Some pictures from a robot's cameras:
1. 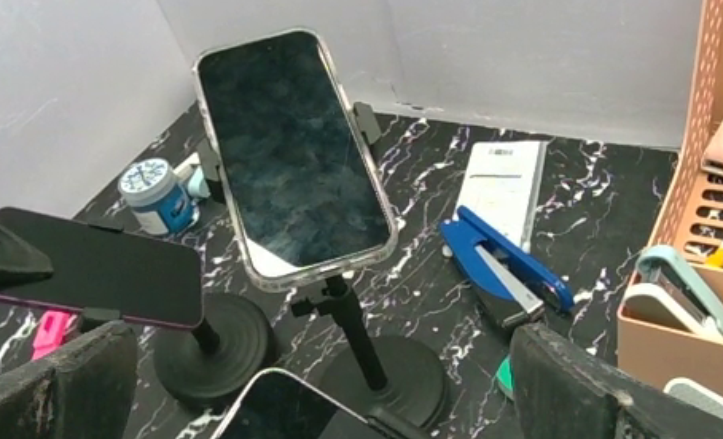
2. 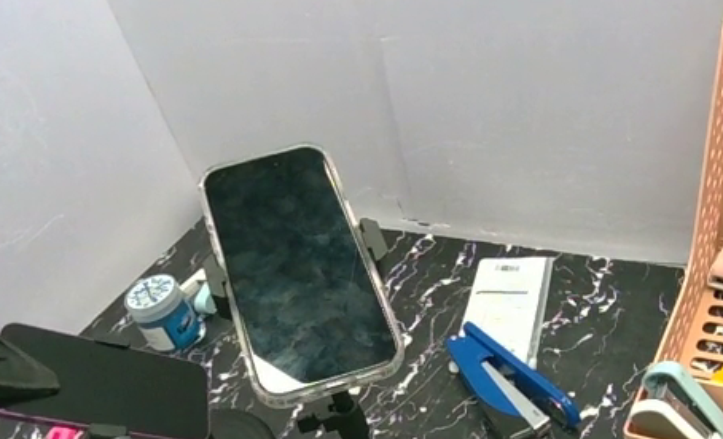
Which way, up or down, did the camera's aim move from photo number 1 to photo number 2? up
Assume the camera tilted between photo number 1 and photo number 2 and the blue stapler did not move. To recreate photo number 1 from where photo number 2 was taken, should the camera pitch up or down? down
